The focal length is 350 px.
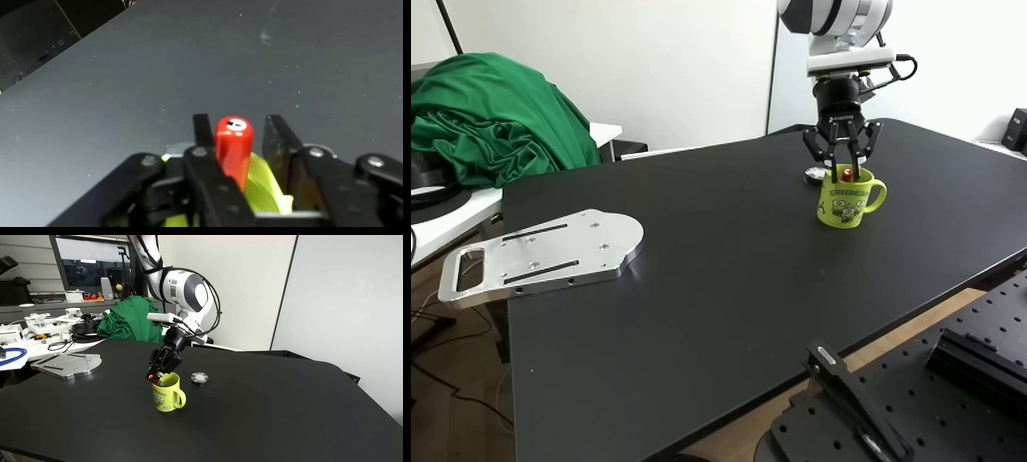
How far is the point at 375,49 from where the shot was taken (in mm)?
304

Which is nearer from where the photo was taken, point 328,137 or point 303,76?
point 328,137

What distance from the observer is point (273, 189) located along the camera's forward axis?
0.566 ft

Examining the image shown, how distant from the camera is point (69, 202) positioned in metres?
0.274

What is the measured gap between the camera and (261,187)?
175 mm

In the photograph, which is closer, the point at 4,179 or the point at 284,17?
the point at 4,179

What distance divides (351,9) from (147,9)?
194mm

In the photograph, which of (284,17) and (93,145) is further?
(284,17)

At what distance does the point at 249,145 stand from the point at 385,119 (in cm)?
16.9

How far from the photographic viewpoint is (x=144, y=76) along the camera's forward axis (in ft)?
1.034

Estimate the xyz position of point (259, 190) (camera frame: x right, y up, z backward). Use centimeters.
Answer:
(2.8, -3.7, -17.5)

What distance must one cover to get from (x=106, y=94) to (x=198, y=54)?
9.2 centimetres

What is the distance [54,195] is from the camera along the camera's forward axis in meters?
0.277

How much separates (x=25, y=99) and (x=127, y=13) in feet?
0.428

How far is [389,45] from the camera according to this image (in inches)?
12.00

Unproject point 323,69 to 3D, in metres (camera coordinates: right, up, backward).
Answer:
(0.102, 0.038, -0.301)

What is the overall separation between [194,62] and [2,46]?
61.4 centimetres

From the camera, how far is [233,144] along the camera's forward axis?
15.7 cm

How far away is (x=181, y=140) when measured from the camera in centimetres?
28.7

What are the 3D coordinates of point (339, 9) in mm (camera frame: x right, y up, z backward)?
(126, 95, -325)

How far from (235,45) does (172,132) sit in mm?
100

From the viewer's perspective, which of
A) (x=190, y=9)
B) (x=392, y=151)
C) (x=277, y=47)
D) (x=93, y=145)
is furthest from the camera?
(x=190, y=9)

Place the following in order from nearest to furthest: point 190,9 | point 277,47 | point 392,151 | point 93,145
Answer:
point 392,151
point 93,145
point 277,47
point 190,9
